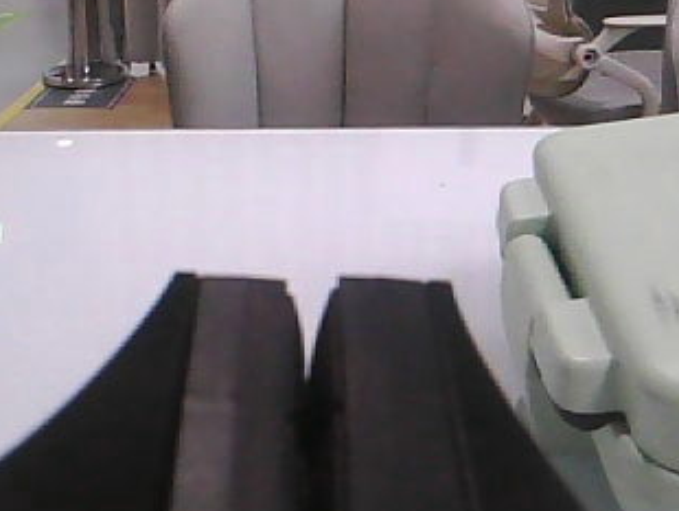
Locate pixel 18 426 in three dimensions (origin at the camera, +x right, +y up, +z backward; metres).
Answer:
(-0.149, -0.078, -0.512)

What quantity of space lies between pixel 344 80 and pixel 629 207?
3.403ft

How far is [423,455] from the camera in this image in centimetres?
8.7

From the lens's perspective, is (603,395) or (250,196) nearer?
(603,395)

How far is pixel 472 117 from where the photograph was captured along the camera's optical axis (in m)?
1.40

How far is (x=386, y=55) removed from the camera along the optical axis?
4.756ft

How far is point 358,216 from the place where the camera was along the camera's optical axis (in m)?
0.76

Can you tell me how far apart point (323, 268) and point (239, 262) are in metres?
0.05

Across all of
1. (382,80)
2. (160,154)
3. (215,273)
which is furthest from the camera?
(382,80)

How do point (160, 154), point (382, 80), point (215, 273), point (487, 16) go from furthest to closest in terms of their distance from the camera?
point (382, 80)
point (487, 16)
point (160, 154)
point (215, 273)

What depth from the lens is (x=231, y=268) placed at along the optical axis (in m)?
0.67

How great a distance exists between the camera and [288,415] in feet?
0.31

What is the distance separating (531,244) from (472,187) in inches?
12.05

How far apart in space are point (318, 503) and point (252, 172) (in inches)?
29.77

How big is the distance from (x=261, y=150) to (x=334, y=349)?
0.79 metres

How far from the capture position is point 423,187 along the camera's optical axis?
0.80m

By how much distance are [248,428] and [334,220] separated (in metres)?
0.66

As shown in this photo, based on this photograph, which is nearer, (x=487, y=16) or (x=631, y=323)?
(x=631, y=323)

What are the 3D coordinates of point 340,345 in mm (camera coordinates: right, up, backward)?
(0, -8, -101)

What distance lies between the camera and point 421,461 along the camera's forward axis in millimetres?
86

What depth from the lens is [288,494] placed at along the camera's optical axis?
8.5 cm

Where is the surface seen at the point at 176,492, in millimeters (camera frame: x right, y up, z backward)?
(-12, -17, -84)

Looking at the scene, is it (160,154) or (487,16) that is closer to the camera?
(160,154)
